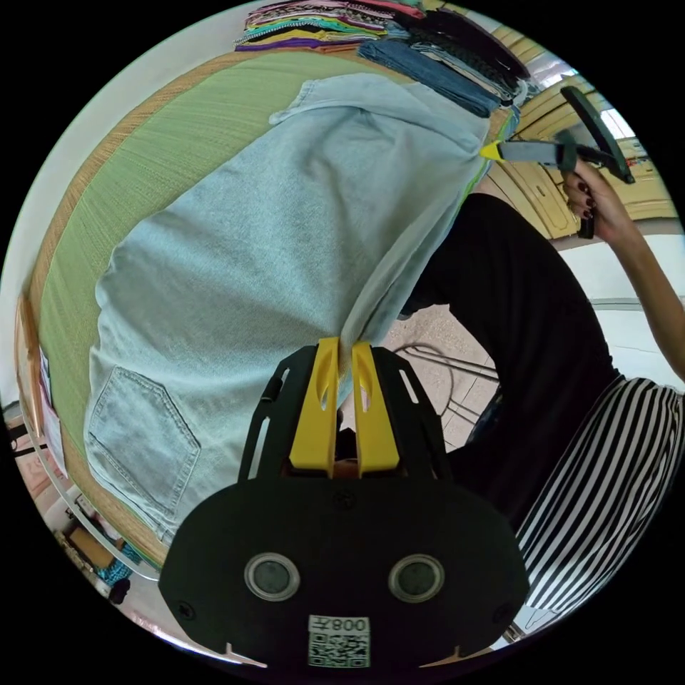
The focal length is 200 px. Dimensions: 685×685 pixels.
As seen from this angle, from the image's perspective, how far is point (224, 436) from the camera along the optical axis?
9.02 inches

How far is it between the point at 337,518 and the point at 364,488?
0.039ft

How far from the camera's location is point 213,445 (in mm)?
228

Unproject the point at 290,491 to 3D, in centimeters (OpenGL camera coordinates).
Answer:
(-1.6, -4.1, -4.9)

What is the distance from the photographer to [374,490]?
0.050 metres

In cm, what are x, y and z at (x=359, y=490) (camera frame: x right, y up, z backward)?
(0.4, -4.1, -5.0)

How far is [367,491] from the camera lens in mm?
49

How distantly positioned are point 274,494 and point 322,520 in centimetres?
1.6

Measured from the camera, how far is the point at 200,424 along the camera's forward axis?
8.73 inches

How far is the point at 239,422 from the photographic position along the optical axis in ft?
0.764

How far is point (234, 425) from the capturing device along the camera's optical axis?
0.758 feet

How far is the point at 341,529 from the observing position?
0.041 meters

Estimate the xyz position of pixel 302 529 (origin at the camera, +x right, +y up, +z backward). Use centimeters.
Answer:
(-1.2, -4.8, -4.0)

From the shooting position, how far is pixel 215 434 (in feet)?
0.743
